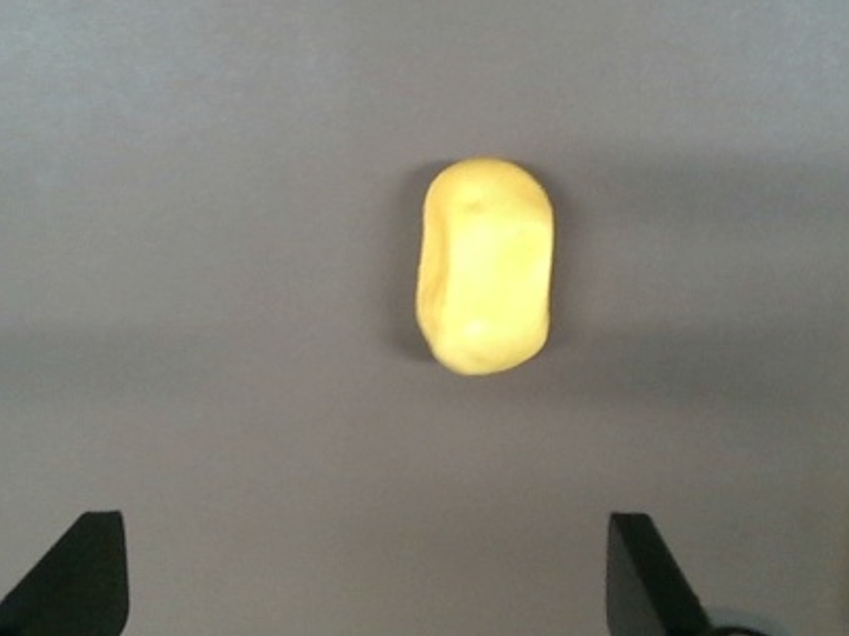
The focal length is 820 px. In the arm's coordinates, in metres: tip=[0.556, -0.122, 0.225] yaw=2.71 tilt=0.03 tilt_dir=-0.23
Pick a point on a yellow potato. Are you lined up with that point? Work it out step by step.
Yellow potato: at (485, 268)
Where the gripper would land: (412, 347)
Offset right in the image: about 0.032 m
Offset up in the image: about 0.042 m
Image right, in the arm's axes = (cos(yaw), sin(yaw)) = (cos(2.71), sin(2.71)) = (-0.908, 0.418)
Image up, in the arm's axes = (-sin(yaw), cos(yaw)) = (-0.418, -0.908)
Move = offset right * image right + offset up * image up = 0.032 * (-0.908, 0.418) + 0.042 * (-0.418, -0.908) = (-0.047, -0.025) m
Goal = tip + move = (0.556, -0.122) + (-0.047, -0.025) = (0.509, -0.147) m
Length of the move = sqrt((-0.047)^2 + (-0.025)^2) = 0.053 m
Lined up (within 0.02 m)? 0.053 >= 0.02, so no
